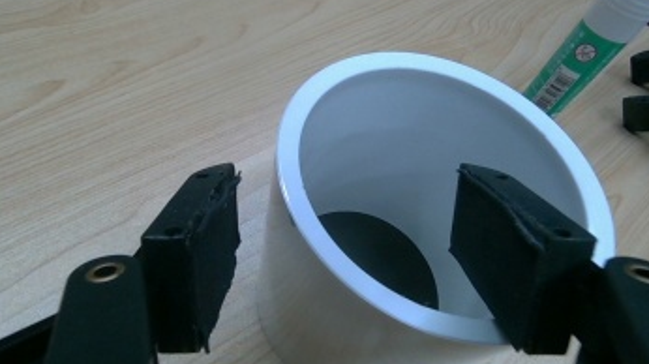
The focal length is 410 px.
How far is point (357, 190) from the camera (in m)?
0.170
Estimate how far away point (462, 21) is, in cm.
32.5
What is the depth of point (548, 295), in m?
0.067
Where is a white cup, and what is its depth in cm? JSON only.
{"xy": [398, 115], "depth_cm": 13.7}
